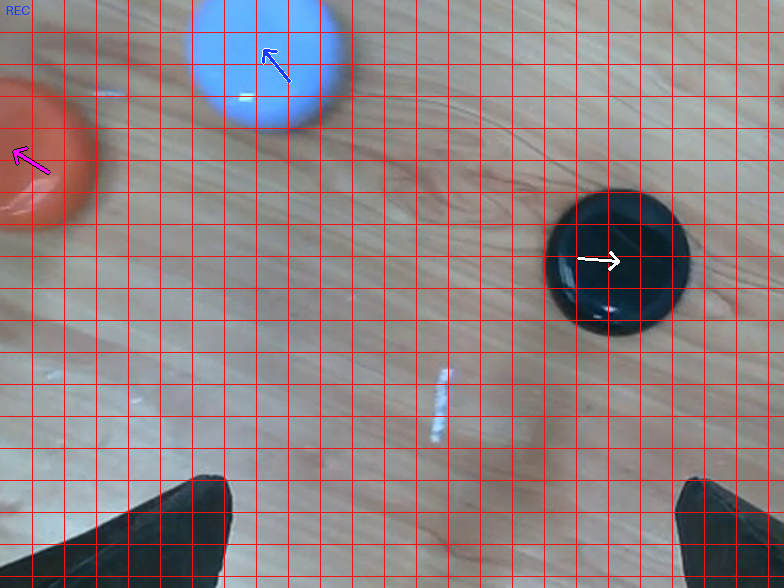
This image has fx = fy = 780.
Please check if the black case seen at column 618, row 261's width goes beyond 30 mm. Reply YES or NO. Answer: YES
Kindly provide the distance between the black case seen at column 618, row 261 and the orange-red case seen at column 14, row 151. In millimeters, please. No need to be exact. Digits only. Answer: 195
